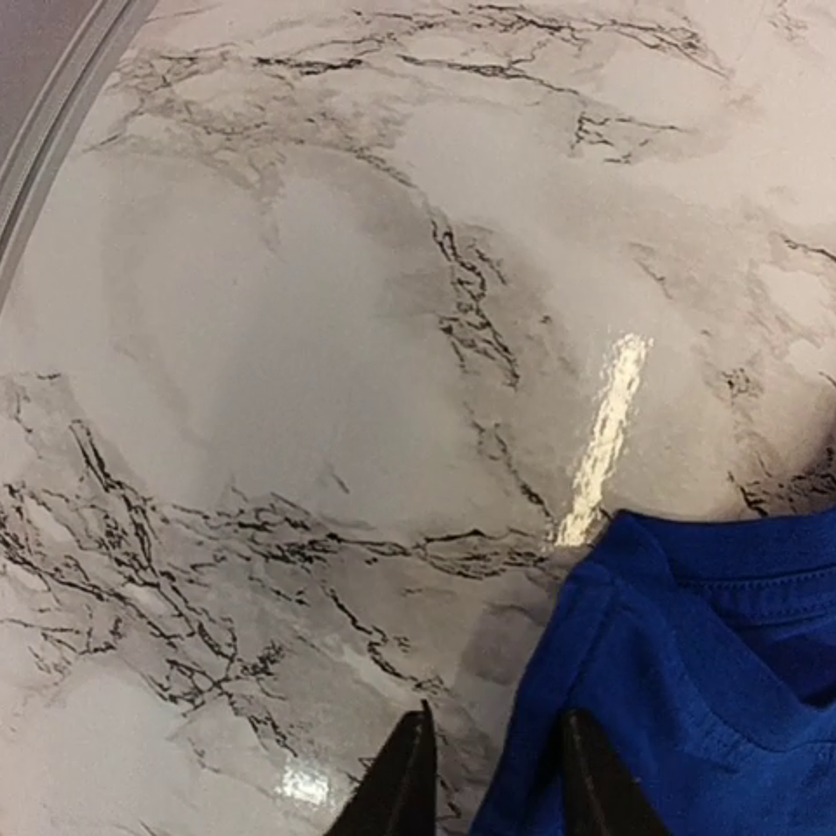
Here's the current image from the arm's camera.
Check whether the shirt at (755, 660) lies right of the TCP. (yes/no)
yes
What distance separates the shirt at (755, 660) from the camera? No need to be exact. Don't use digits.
eleven centimetres
